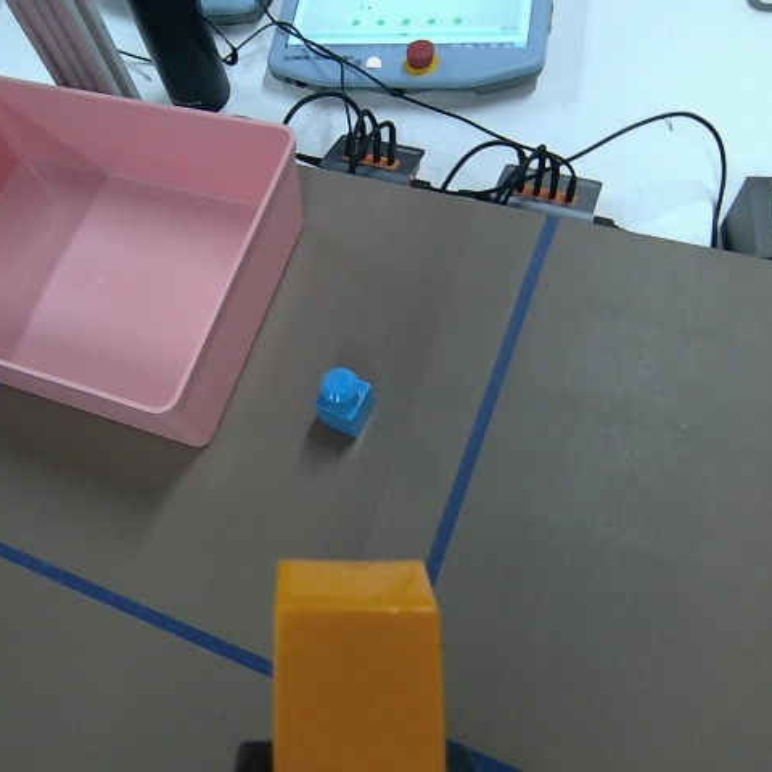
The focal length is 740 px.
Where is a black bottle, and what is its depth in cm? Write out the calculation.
Pixel: (171, 24)
Edge pixels: (155, 62), (213, 39)
Size in pixels = √((213 − 155)² + (62 − 39)²) = 62 px
Physical size ≈ 6.7 cm
Distance from the camera = focal length × physical size ÷ size in pixels = 740 × 6.7 ÷ 62 = 80.0 cm
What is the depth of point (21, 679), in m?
0.528
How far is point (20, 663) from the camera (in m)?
0.533
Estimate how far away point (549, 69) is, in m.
0.793
